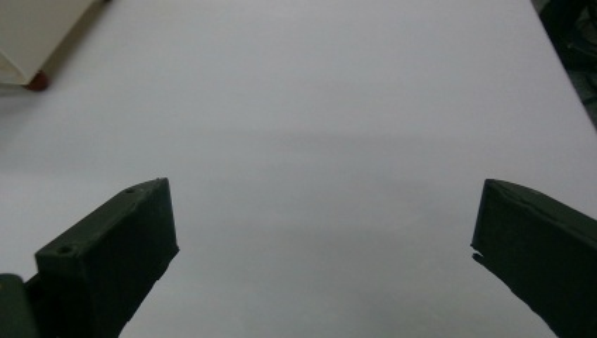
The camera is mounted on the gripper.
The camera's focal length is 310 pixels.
> Where along the depth axis is the surface at <152, 78>, counting from the camera? Reply in plain English.
About 22.8 cm from the camera.
> Can you tell how far the surface at <279, 116> is from the camera? Reply in plain English.
Depth: 19.5 cm.
> From where this photo was taken, how far away is the surface at <380, 168>? Reply in plain English.
Looks like 16.7 cm.
> Give the depth of the surface at <287, 100> relative to the camera. Reply in plain English.
Estimated at 20.2 cm.
> How much distance separates the camera from the surface at <79, 176>? Reply in plain English.
Looks like 18.6 cm.
